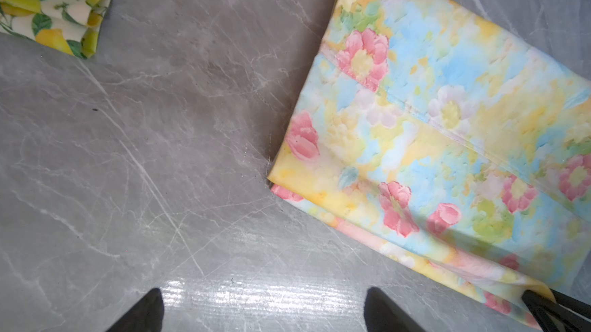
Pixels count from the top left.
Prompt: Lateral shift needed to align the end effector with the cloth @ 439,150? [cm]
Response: right by 14.9

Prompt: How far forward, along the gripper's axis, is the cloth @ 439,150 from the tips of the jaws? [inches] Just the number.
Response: 4.7

